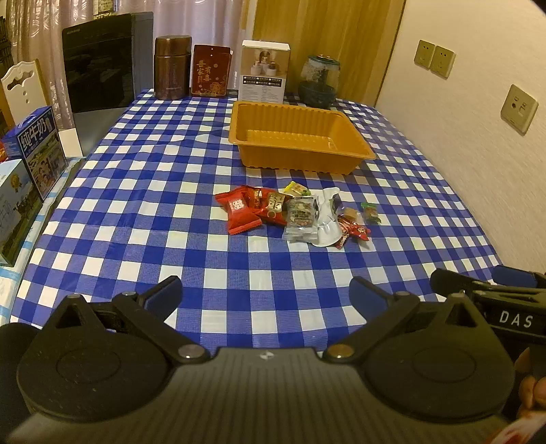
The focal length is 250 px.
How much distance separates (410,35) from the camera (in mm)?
604

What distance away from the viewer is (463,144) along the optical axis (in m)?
0.499

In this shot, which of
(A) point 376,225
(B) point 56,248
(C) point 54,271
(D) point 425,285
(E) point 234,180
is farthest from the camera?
(E) point 234,180

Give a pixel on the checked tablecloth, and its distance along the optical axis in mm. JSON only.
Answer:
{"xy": [137, 218], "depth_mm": 343}

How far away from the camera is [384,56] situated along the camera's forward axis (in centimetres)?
73.8

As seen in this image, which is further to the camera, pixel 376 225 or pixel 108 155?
pixel 108 155

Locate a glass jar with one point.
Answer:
(318, 79)

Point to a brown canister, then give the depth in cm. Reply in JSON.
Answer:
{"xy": [172, 67], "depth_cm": 60.7}

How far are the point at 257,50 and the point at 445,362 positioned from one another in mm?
739

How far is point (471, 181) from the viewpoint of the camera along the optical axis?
1.585ft

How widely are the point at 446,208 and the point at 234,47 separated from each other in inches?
58.59

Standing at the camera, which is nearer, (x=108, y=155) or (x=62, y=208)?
(x=62, y=208)

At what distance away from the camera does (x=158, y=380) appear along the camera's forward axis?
46 millimetres

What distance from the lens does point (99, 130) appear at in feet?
2.859

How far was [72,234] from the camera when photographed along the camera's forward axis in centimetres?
29.8

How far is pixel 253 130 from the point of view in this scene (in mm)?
589

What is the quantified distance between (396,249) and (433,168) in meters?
0.397

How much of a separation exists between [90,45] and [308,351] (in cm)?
109.2

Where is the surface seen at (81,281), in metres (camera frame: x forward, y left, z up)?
(0.252, 0.235, -0.083)

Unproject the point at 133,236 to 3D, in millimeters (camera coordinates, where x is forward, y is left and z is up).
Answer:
(320, 184, -28)
